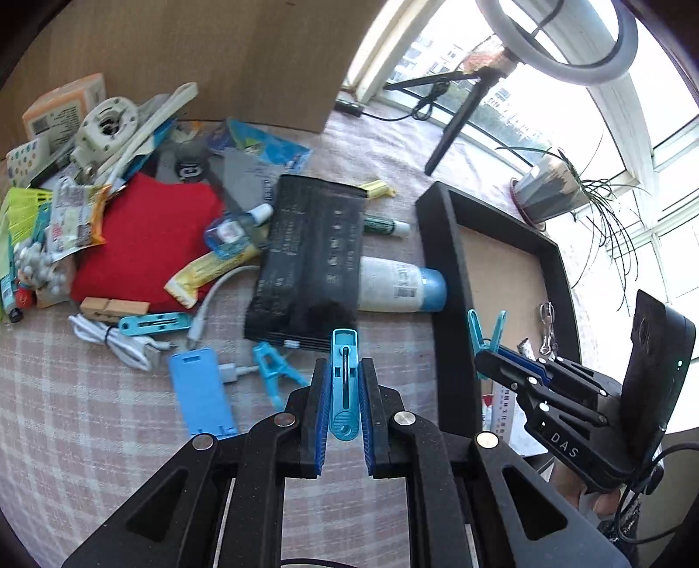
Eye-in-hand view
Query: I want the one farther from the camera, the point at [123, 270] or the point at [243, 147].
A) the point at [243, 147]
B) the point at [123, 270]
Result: A)
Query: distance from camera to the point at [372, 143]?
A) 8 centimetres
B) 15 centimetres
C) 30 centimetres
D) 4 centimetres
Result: C)
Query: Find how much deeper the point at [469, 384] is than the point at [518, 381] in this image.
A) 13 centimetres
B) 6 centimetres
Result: B)
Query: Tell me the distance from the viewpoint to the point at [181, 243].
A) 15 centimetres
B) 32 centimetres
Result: A)
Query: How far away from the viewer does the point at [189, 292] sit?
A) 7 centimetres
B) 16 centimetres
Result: B)
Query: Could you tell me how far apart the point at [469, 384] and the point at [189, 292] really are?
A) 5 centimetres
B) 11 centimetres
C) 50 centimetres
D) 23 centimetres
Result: D)
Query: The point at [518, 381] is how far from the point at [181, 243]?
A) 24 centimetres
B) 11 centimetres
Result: A)
